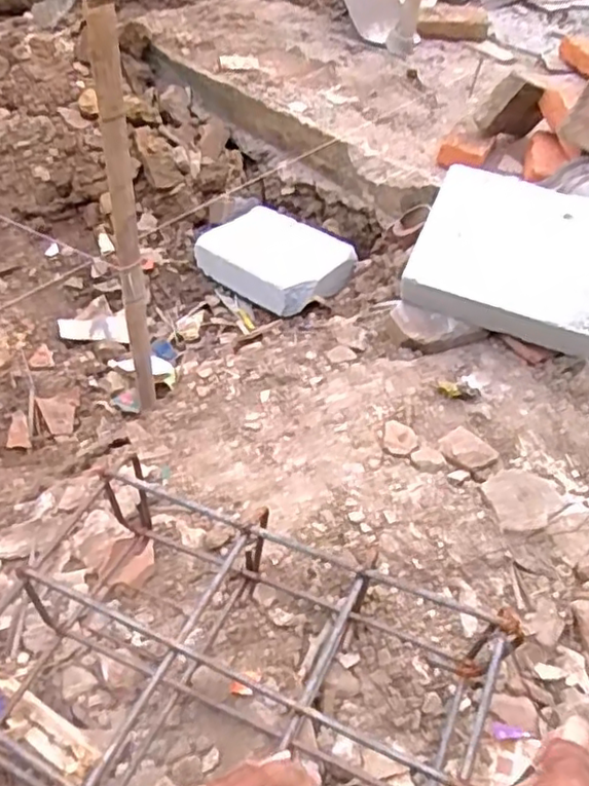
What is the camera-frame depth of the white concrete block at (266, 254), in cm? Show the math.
Opposite edges: (210, 229), (339, 292)
Actual size parallel to the image plane ≈ 29.2 cm
Apparent size = √((339 - 210)² + (292 - 229)²) = 144 px
Focal length ≈ 670 px
Distance from the camera = focal length · actual size / apparent size = 670 · 29.2 / 144 = 135.9 cm
